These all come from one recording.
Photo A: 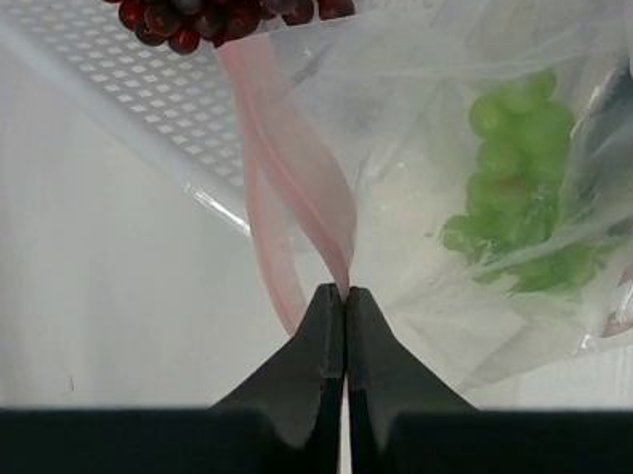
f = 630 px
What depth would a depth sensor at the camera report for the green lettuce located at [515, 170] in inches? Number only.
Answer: 12.8
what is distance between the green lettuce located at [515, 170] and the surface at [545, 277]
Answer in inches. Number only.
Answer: 2.4
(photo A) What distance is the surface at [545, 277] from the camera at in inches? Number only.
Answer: 13.0
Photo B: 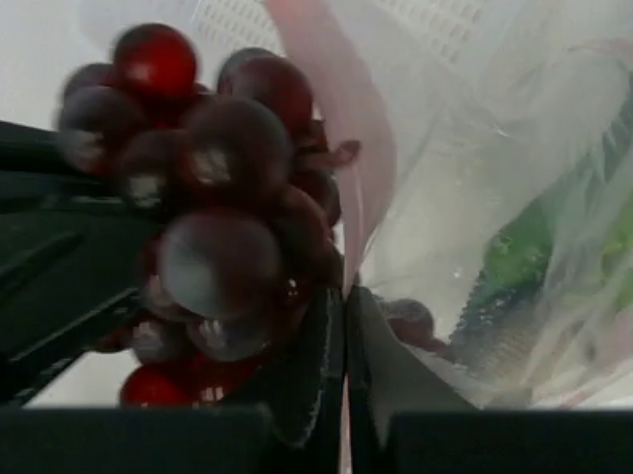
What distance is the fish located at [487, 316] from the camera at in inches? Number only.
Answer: 15.1
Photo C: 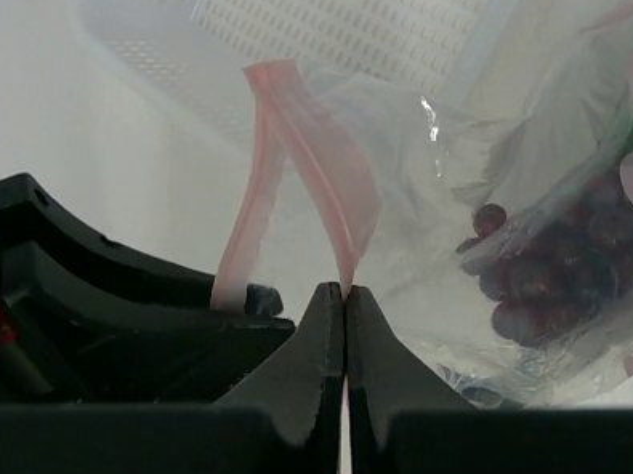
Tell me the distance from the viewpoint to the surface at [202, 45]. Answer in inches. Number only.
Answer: 21.8
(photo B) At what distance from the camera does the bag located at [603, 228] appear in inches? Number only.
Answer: 14.3
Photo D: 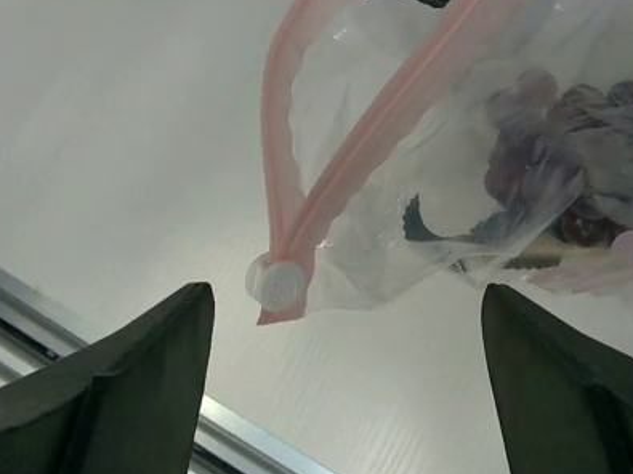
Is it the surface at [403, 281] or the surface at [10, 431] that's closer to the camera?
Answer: surface at [10, 431]
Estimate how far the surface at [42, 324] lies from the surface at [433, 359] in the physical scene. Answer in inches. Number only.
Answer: 10.4
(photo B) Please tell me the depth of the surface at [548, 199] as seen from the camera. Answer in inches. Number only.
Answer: 15.7
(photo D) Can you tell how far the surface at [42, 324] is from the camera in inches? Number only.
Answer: 17.2
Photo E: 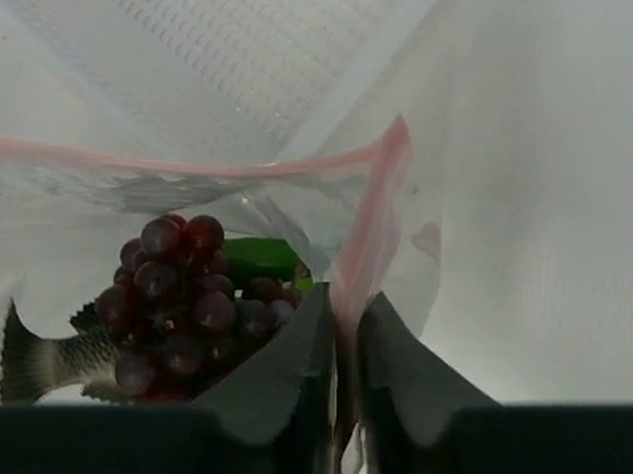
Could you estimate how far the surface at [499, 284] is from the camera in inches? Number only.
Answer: 17.2
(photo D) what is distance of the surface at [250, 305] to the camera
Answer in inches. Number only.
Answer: 16.2
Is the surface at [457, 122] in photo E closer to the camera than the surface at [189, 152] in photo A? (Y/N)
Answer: N.
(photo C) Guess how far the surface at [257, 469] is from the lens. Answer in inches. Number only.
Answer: 1.5
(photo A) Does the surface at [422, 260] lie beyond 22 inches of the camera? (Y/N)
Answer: N.
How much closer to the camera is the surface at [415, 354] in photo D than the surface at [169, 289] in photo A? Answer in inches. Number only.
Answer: 3.7
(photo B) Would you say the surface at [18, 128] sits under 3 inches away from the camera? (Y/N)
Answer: N.
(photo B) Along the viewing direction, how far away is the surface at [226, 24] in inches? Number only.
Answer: 21.7
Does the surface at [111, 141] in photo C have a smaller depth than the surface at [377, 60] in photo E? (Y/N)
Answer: N.
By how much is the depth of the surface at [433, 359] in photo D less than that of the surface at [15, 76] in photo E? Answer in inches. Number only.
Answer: 6.0
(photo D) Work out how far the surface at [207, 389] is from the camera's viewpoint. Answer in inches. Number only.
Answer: 16.2
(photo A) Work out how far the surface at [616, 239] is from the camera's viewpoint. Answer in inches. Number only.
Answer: 12.4
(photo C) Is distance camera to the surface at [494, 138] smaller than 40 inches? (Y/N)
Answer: Y.
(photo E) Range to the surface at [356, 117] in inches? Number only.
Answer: 18.2
